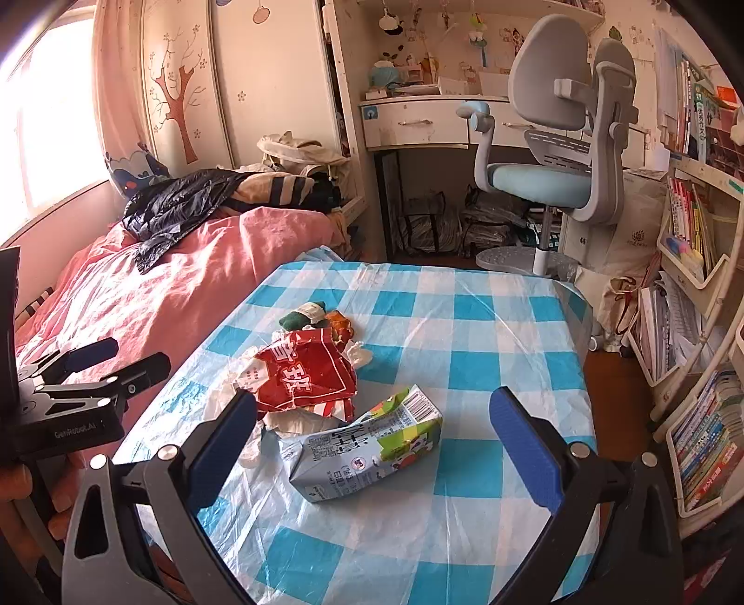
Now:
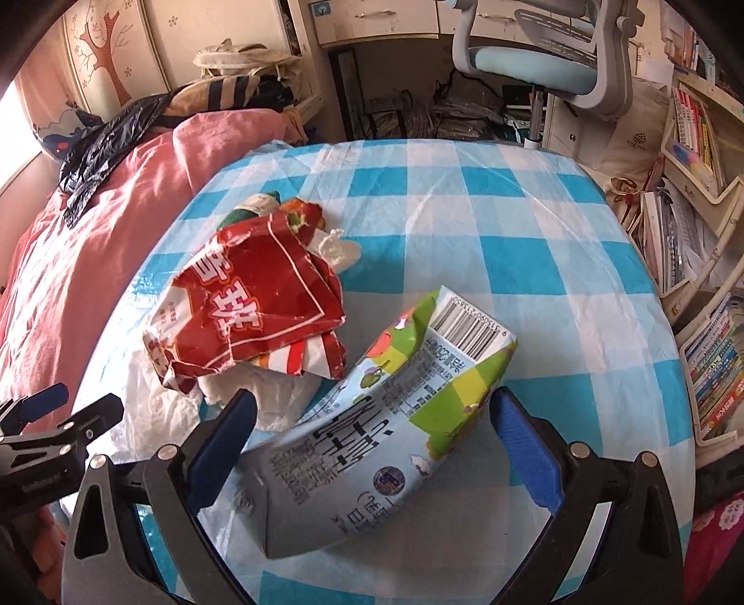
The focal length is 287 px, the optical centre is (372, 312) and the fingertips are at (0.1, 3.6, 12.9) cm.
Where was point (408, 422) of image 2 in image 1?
[376, 440]
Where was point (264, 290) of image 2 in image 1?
[315, 371]
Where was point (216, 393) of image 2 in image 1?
[275, 423]
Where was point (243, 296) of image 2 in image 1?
[301, 372]
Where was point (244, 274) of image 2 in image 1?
[304, 361]
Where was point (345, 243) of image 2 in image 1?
[363, 350]
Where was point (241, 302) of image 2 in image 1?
[300, 375]
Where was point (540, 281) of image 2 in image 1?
[483, 383]
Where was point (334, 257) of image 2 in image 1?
[355, 358]
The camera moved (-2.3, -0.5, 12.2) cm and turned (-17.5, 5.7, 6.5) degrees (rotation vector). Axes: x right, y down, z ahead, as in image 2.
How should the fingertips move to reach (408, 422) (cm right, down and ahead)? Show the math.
In image 1: (376, 440)
Lens distortion: too large to triangulate
Depth ≈ 9.5 cm
Right of the camera ≈ 1.3 cm
Down from the camera ≈ 3.9 cm
From the fingertips = (right, down, depth) − fingertips = (1.3, 3.9, 9.5) − (0.1, 3.6, 12.9) = (1.2, 0.3, -3.4) cm
Would closing now pinch that exact spot? maybe
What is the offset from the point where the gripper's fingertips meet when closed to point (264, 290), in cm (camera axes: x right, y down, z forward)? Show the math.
In image 1: (315, 371)
Lens distortion: too large to triangulate
Depth ≈ 13.8 cm
Right of the camera ≈ -5.4 cm
Down from the camera ≈ -1.1 cm
From the fingertips = (right, down, depth) − fingertips = (-5.4, -1.1, 13.8) − (0.1, 3.6, 12.9) = (-5.5, -4.7, 0.9) cm
Would closing now pinch that exact spot? no
